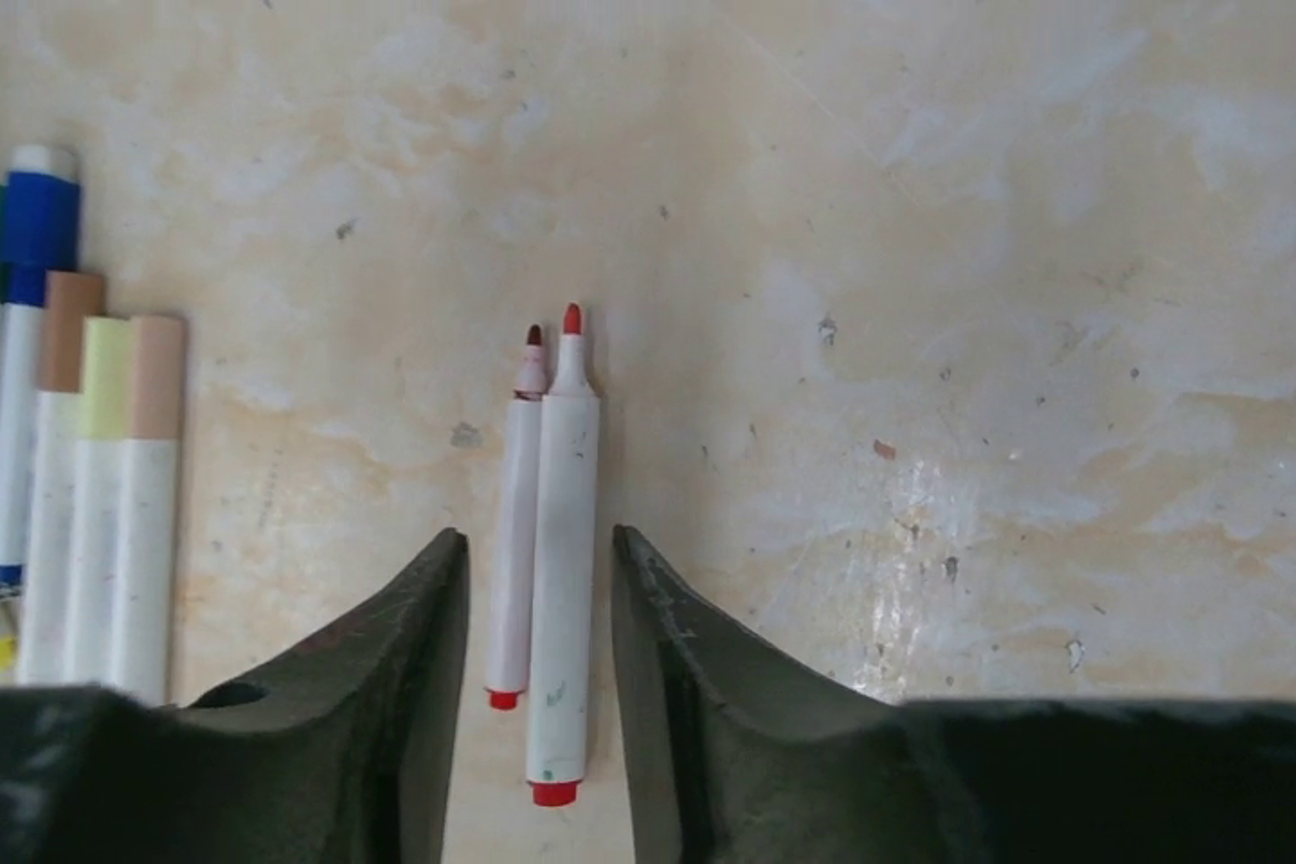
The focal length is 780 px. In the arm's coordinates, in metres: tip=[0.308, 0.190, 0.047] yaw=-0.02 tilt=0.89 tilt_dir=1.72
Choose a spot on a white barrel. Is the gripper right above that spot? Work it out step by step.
White barrel: at (521, 431)
Where the gripper would land: (572, 527)
Gap right in the image ≈ -0.010 m
Gap up in the image ≈ 0.023 m
Image right, in the arm's axes = (cos(yaw), sin(yaw)) = (cos(-0.02), sin(-0.02)) = (1.000, -0.020)
Image up, in the arm's axes = (-sin(yaw), cos(yaw)) = (0.020, 1.000)
Move = gap right × image right + gap up × image up = -0.010 × (1.000, -0.020) + 0.023 × (0.020, 1.000) = (-0.010, 0.023) m
Target = tip + move = (0.308, 0.190) + (-0.010, 0.023) = (0.298, 0.213) m
Distance to move = √((-0.010)² + 0.023²) = 0.025 m
Lined up (within 0.02 m)? 0.025 ≥ 0.02, so no
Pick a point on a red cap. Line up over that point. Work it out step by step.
Red cap: at (553, 792)
Where the gripper would land: (572, 527)
Gap right in the image ≈ -0.004 m
Gap up in the image ≈ -0.060 m
Image right, in the arm's axes = (cos(yaw), sin(yaw)) = (cos(-0.02), sin(-0.02)) = (1.000, -0.020)
Image up, in the arm's axes = (-sin(yaw), cos(yaw)) = (0.020, 1.000)
Move = gap right × image right + gap up × image up = -0.004 × (1.000, -0.020) + (-0.060) × (0.020, 1.000) = (-0.005, -0.060) m
Target = tip + move = (0.308, 0.190) + (-0.005, -0.060) = (0.303, 0.130) m
Distance to move = √((-0.005)² + (-0.060)²) = 0.060 m
Already lined up (within 0.02 m)? 0.060 ≥ 0.02, so no
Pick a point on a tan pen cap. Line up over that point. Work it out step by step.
Tan pen cap: at (155, 396)
Where the gripper would land: (572, 527)
Gap right in the image ≈ -0.104 m
Gap up in the image ≈ 0.031 m
Image right, in the arm's axes = (cos(yaw), sin(yaw)) = (cos(-0.02), sin(-0.02)) = (1.000, -0.020)
Image up, in the arm's axes = (-sin(yaw), cos(yaw)) = (0.020, 1.000)
Move = gap right × image right + gap up × image up = -0.104 × (1.000, -0.020) + 0.031 × (0.020, 1.000) = (-0.103, 0.033) m
Target = tip + move = (0.308, 0.190) + (-0.103, 0.033) = (0.205, 0.223) m
Distance to move = √((-0.103)² + 0.033²) = 0.108 m
Already lined up (within 0.02 m)? 0.108 ≥ 0.02, so no
